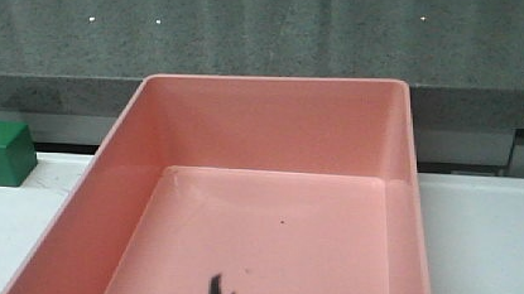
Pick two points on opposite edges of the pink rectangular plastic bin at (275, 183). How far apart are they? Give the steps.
True size ~ 23.5 cm
Opposite edges: (49, 226), (427, 279)
Size in the image = sqrt((427 - 49)**2 + (279 - 226)**2) = 382 px
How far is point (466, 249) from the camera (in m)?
0.509
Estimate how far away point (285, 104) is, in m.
0.570
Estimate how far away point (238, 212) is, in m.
0.566
